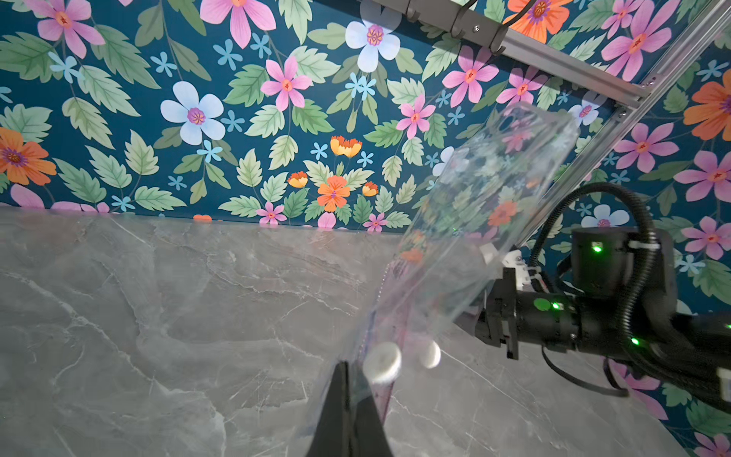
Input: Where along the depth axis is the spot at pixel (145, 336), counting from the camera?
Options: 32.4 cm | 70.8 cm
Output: 32.4 cm
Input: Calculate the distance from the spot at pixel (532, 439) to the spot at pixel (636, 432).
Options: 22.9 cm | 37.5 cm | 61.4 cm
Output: 22.9 cm
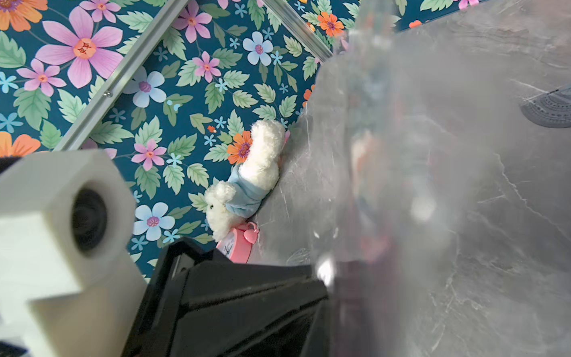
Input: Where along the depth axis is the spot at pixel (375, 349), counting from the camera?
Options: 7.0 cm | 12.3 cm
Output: 7.0 cm
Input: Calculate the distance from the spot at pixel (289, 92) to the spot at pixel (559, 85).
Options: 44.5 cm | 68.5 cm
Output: 68.5 cm
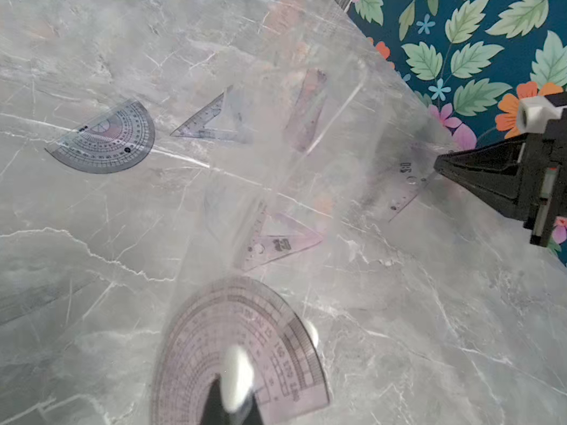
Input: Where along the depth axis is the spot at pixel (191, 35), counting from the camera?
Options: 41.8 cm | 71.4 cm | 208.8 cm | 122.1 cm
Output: 41.8 cm
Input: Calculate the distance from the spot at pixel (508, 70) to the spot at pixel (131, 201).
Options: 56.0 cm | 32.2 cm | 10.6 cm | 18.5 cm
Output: 56.0 cm
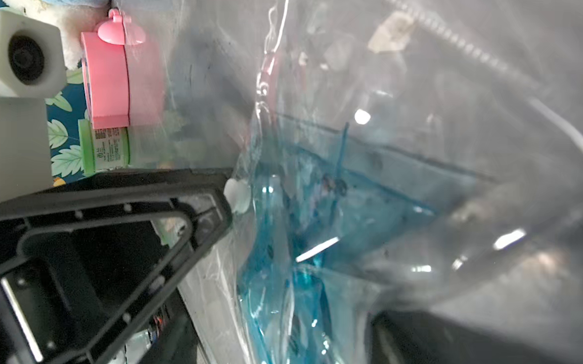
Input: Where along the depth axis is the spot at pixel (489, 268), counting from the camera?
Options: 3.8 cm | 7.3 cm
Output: 7.3 cm
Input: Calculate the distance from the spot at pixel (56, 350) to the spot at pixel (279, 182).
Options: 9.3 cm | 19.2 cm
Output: 9.3 cm
